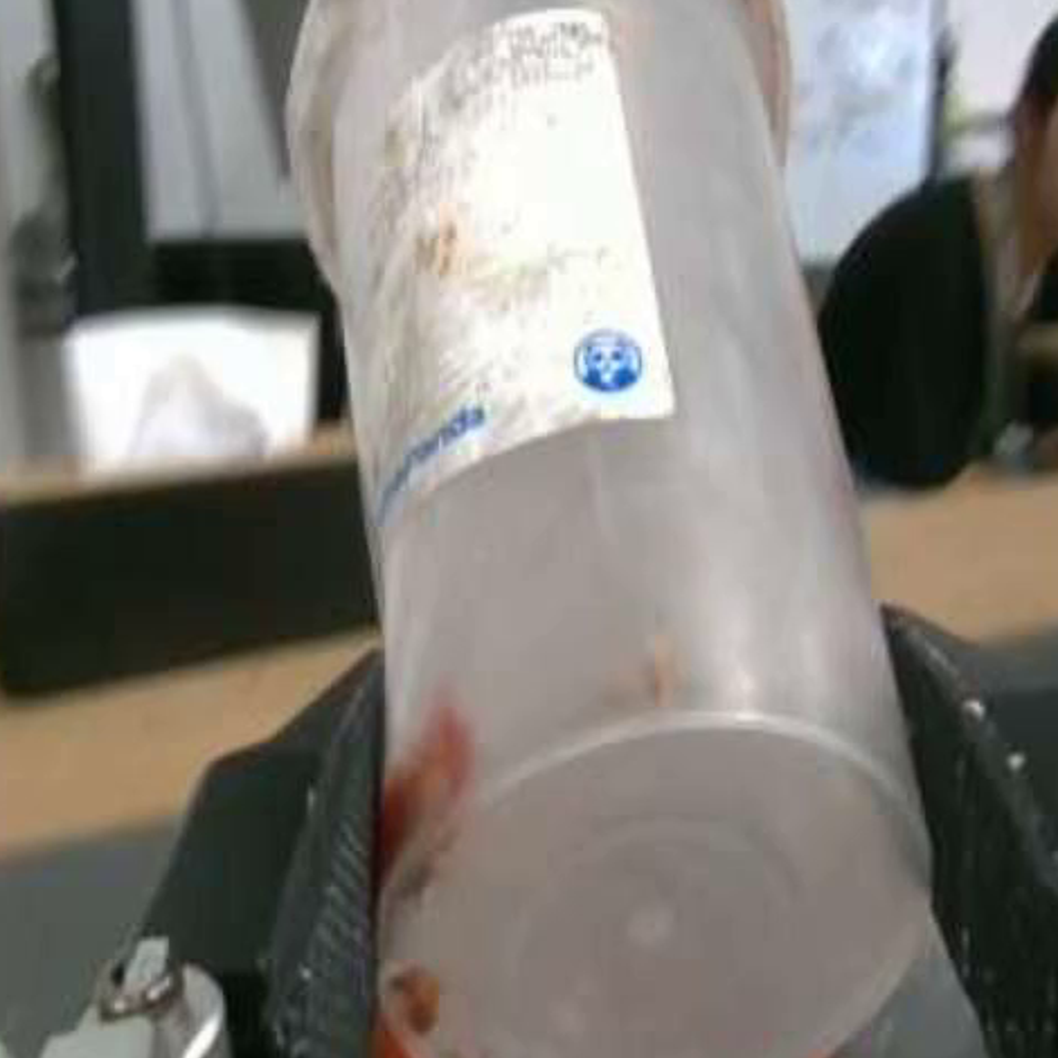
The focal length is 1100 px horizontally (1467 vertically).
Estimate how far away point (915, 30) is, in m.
2.841
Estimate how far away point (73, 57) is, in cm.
69.6
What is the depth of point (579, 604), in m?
0.095
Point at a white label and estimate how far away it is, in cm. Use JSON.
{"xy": [514, 298], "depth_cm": 10.9}
